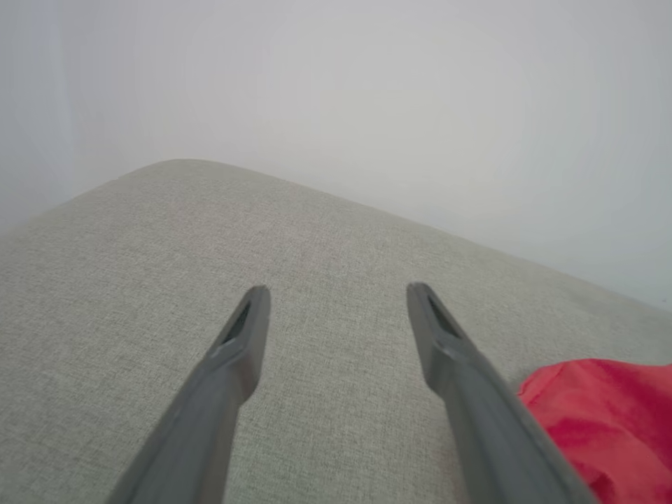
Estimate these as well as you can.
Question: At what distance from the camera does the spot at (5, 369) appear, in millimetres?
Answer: About 202 mm.

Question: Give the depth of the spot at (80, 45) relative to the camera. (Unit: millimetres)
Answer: It's roughly 554 mm from the lens.

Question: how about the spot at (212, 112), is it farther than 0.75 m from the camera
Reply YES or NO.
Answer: NO

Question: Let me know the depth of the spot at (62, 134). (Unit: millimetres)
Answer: I'd estimate 649 mm.

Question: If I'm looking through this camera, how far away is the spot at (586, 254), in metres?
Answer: 0.621 m, roughly.

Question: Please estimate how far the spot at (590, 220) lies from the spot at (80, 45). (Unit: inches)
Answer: roughly 36.7 in

